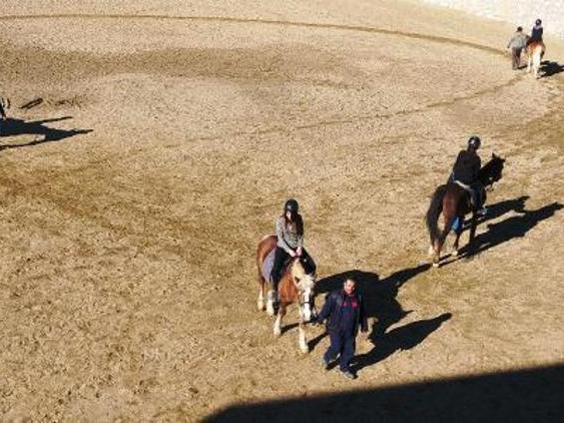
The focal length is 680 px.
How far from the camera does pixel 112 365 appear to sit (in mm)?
12078

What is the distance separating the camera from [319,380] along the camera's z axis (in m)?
11.8

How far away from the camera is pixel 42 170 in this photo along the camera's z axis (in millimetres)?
20244

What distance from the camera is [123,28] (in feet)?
120

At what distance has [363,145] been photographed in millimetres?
23306

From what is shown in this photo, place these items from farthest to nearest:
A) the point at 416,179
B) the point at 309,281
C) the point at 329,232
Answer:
the point at 416,179
the point at 329,232
the point at 309,281

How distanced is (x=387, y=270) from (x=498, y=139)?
10905 mm

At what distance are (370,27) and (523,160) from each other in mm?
19927

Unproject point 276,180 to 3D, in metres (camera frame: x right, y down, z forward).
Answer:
(-0.15, -0.92, 20.38)

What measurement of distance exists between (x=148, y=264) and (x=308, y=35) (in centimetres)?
2513

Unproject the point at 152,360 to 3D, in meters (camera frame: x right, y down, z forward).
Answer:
(-2.35, 2.71, 12.26)

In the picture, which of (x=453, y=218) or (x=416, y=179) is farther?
(x=416, y=179)

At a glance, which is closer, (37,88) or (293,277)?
(293,277)

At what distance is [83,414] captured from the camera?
10919mm

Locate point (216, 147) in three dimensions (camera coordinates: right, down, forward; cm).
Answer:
(-219, -213, 2262)

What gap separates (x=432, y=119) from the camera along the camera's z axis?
26159 millimetres

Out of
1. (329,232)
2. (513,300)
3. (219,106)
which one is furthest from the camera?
(219,106)

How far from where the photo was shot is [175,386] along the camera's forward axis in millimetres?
11616

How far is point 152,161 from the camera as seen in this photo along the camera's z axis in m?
21.3

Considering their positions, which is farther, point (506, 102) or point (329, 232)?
point (506, 102)

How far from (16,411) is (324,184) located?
456 inches

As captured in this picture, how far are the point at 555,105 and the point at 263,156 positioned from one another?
45.5 feet

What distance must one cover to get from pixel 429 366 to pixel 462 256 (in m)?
4.81
